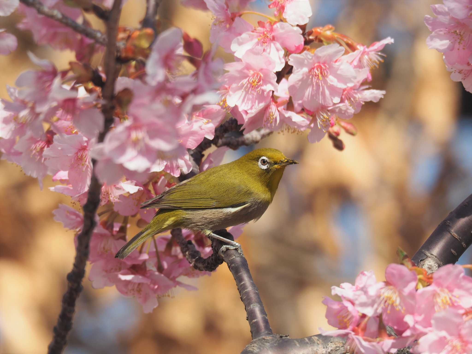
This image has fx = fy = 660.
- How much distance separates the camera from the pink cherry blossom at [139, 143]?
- 12.6 inches.
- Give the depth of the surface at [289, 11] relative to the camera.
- 17.0 inches.
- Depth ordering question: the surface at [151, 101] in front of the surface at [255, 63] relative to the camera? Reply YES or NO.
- YES.
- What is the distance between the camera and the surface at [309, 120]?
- 18.3 inches.
